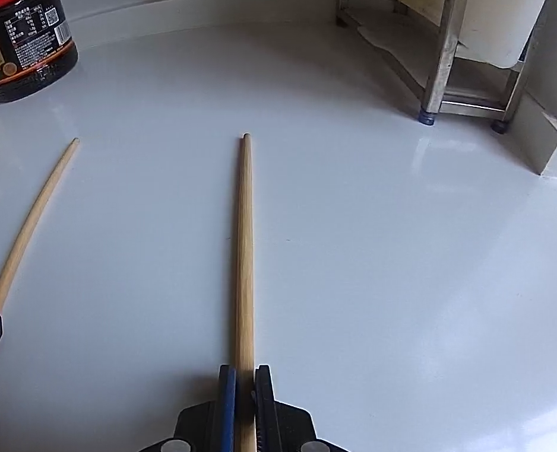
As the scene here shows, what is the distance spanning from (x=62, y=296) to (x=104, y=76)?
235mm

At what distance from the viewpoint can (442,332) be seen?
137 millimetres

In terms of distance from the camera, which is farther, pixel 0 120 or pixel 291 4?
pixel 291 4

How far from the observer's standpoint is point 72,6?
0.316 meters

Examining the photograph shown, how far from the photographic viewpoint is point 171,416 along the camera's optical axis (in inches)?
4.39

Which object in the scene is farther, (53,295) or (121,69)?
(121,69)

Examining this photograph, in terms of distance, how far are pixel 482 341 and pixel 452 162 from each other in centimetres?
12.1

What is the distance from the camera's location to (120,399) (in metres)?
0.114

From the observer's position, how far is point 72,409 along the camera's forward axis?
0.109 m

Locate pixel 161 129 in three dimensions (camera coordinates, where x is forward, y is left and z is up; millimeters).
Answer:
(224, 74, 65)

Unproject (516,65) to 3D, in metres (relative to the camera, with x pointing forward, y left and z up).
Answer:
(0.175, -0.148, 0.107)

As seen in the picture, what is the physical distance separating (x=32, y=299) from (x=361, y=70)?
293 mm

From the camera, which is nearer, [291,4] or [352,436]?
[352,436]

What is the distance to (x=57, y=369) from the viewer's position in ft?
0.391

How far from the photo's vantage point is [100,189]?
7.37 inches

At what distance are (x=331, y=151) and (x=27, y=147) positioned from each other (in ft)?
0.710

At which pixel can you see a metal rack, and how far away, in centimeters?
(430, 10), 20.7 centimeters

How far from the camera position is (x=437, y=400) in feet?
0.388
